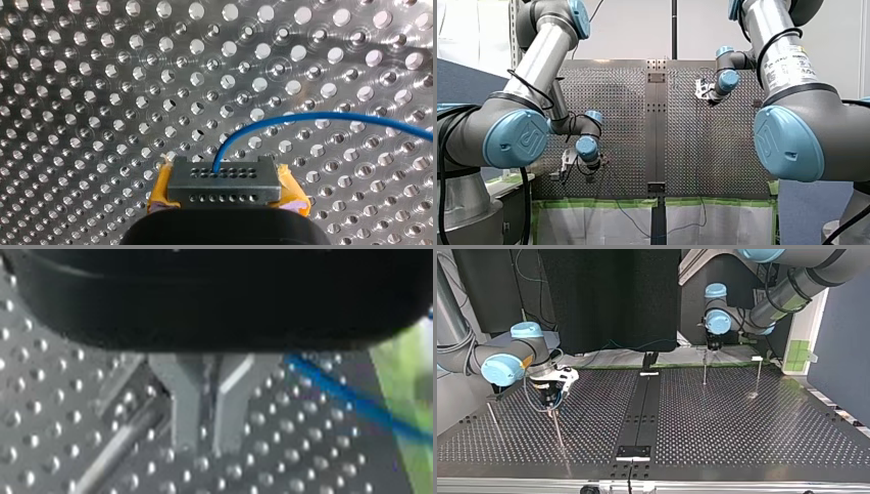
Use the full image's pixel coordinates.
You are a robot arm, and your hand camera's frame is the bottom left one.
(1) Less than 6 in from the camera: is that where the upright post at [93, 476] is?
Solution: nope
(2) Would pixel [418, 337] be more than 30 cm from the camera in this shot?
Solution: yep
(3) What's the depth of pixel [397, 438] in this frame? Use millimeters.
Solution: 446 mm
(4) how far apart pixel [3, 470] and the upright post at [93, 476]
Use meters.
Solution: 0.076 m
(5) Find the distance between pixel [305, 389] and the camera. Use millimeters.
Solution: 430 mm
